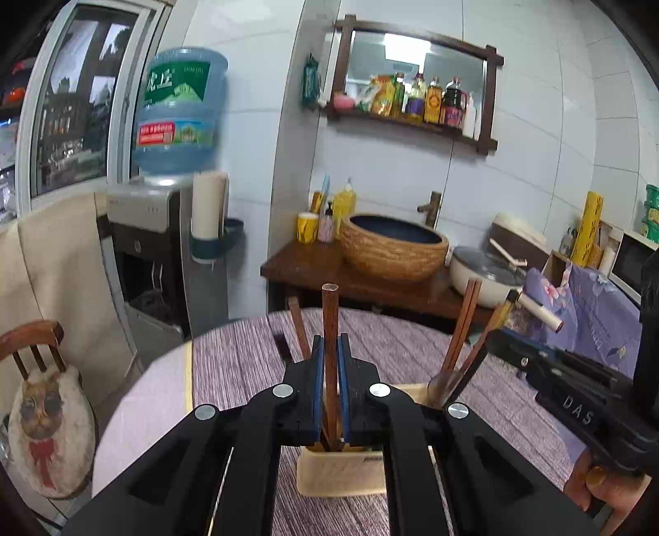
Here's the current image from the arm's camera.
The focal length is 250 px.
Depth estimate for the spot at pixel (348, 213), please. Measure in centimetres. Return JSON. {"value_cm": 103.6}
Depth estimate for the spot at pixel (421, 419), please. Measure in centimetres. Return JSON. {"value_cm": 6.4}
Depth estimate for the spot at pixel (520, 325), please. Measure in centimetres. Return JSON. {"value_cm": 64.9}
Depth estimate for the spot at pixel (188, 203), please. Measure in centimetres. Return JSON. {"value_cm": 55.5}
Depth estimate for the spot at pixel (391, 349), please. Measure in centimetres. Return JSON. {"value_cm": 48.9}
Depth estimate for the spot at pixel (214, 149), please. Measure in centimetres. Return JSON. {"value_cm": 69.5}
